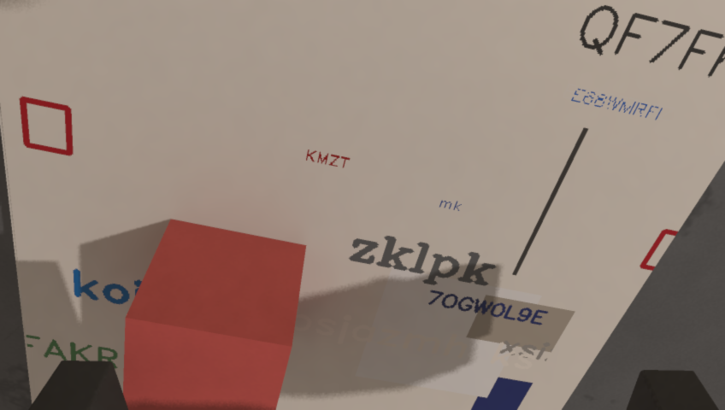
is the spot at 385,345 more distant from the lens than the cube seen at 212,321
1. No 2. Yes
2
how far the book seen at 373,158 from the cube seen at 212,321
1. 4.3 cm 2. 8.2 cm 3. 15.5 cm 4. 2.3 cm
1
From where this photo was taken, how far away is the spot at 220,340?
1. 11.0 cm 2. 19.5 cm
1
